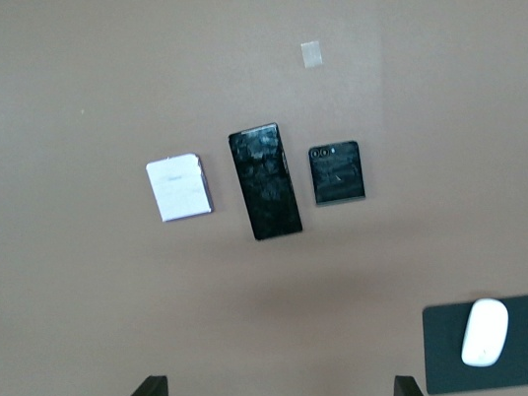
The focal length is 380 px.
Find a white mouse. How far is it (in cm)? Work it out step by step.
Pixel: (485, 332)
Edge pixels: (465, 329), (505, 337)
Size in pixels = sqrt((505 - 465)^2 + (337 - 329)^2) = 41 px
Real size: about 6.4 cm
Depth = focal length * real size / size in pixels = 380 * 6.4 / 41 = 59.3 cm
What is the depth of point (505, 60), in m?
0.505
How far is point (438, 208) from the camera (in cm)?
55.8
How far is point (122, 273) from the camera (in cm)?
58.9
